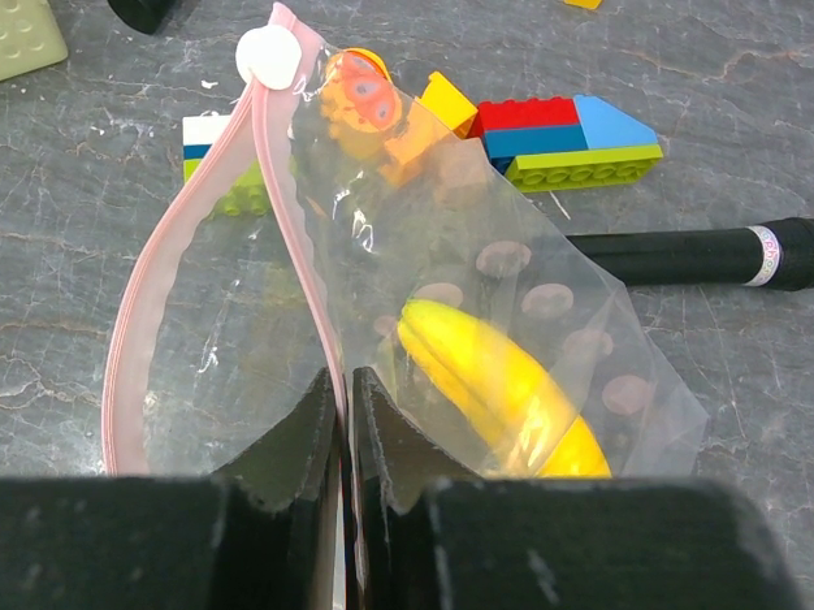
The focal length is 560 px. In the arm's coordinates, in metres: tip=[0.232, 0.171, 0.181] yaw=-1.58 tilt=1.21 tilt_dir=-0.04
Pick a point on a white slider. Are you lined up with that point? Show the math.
White slider: pixel (267, 59)
Spot straight below the gripper: (327, 442)
Offset right in the image ≈ -0.023 m
Offset up in the image ≈ 0.076 m
Image right, in the arm's axes = (cos(yaw), sin(yaw)) = (cos(-1.58), sin(-1.58)) = (-0.009, -1.000)
Image up, in the arm's axes = (-sin(yaw), cos(yaw)) = (1.000, -0.009)
Move = offset right × image right + offset up × image up = -0.023 × (-0.009, -1.000) + 0.076 × (1.000, -0.009) = (0.076, 0.022) m
Target = tip + move = (0.232, 0.171) + (0.076, 0.022) = (0.308, 0.193) m
Distance to move = √(0.076² + 0.022²) = 0.079 m
Lined up (within 0.02 m)? 0.079 ≥ 0.02, so no
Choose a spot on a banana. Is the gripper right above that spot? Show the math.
Banana: pixel (493, 383)
Spot straight below the gripper: (327, 442)
Offset right in the image ≈ 0.085 m
Offset up in the image ≈ 0.027 m
Image right, in the arm's axes = (cos(yaw), sin(yaw)) = (cos(-1.58), sin(-1.58)) = (-0.009, -1.000)
Image up, in the arm's axes = (-sin(yaw), cos(yaw)) = (1.000, -0.009)
Move = offset right × image right + offset up × image up = 0.085 × (-0.009, -1.000) + 0.027 × (1.000, -0.009) = (0.026, -0.085) m
Target = tip + move = (0.232, 0.171) + (0.026, -0.085) = (0.258, 0.086) m
Distance to move = √(0.026² + (-0.085)²) = 0.089 m
Lined up (within 0.02 m)? 0.089 ≥ 0.02, so no
